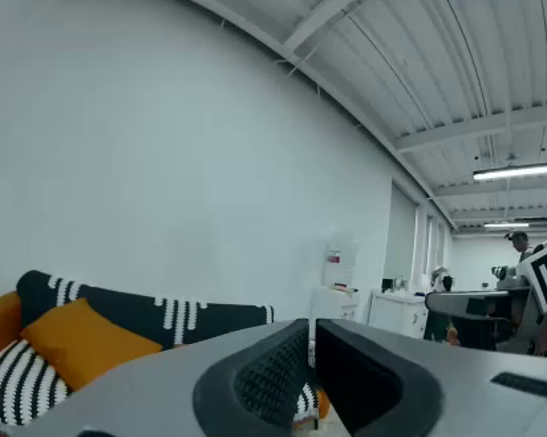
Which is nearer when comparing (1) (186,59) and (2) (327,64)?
(1) (186,59)

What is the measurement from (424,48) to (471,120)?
1151 mm

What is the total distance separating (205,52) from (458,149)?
3.312 meters

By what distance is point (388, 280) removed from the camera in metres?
2.571

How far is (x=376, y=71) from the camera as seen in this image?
5.089 feet

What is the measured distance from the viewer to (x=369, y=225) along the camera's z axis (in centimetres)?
225.6

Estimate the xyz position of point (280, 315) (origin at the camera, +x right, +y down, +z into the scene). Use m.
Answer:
(0.041, 0.775, 1.520)

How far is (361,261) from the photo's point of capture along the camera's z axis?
6.966ft

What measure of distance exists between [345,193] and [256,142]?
1.089 metres

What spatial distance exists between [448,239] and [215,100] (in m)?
5.794

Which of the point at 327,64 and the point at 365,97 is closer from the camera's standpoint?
the point at 327,64

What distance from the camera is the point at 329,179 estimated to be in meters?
1.913

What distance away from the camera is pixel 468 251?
3.703 meters

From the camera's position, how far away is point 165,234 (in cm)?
115.7

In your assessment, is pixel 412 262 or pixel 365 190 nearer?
pixel 365 190

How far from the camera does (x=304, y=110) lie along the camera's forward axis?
1786mm

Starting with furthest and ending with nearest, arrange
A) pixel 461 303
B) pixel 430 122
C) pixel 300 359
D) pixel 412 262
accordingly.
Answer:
pixel 412 262, pixel 430 122, pixel 461 303, pixel 300 359

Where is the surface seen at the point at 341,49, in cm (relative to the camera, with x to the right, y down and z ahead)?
(56.5, -157.4, 146.1)

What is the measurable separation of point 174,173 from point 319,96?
5.376 ft

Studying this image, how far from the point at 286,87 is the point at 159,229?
1587 millimetres

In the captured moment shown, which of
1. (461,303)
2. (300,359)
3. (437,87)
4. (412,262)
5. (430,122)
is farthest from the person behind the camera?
(412,262)

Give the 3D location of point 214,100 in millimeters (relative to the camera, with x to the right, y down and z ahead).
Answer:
(-449, -845, 1340)

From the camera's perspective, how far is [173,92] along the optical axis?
118.8cm
